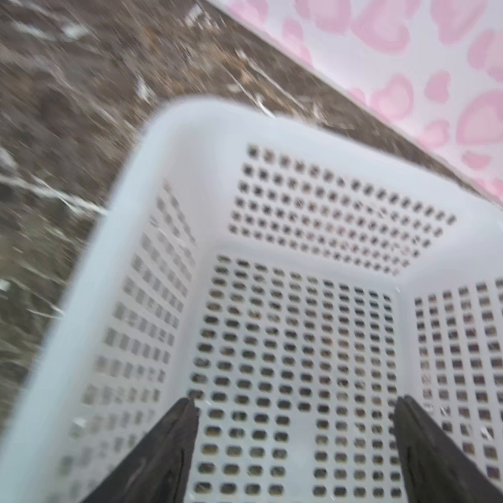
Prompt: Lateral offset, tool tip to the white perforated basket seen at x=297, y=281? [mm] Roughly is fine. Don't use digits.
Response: Right: six millimetres.

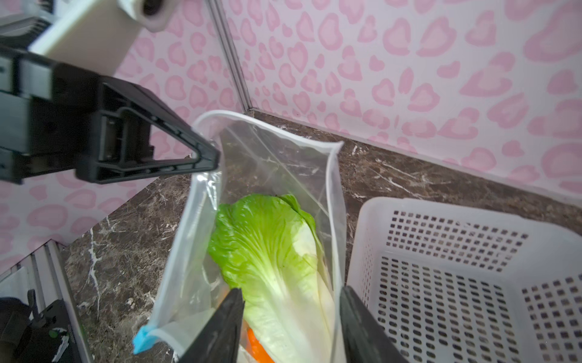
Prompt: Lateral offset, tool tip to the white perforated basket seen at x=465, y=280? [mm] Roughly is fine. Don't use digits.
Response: Right: two hundred eighty-three millimetres.

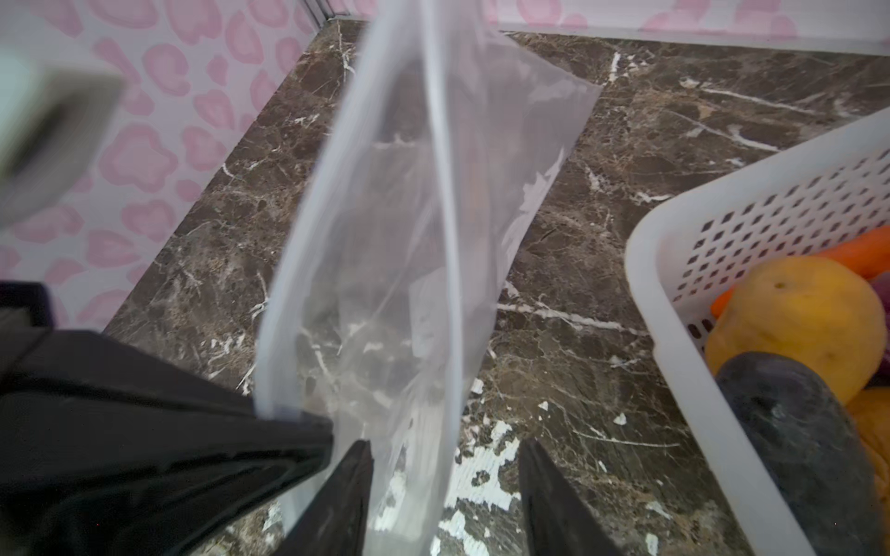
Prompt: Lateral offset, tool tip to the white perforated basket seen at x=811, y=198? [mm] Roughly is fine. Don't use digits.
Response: Right: two hundred two millimetres.

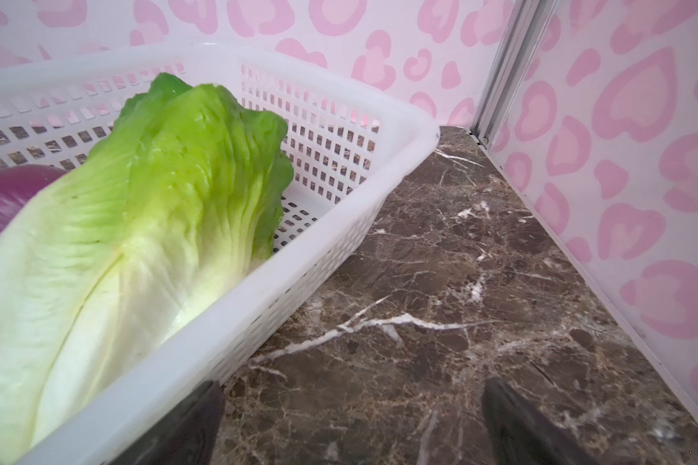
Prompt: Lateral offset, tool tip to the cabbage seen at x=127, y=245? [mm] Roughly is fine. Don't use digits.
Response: Left: eighty-eight millimetres.

